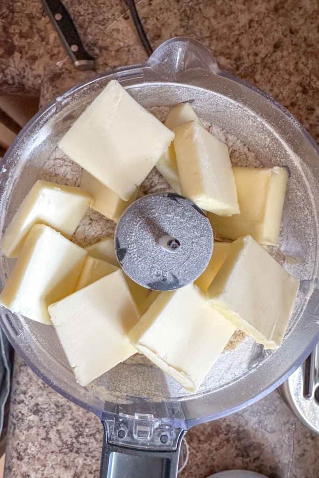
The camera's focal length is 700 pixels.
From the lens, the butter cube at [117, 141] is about 43.5 cm away.
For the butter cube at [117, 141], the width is 5.7 cm.
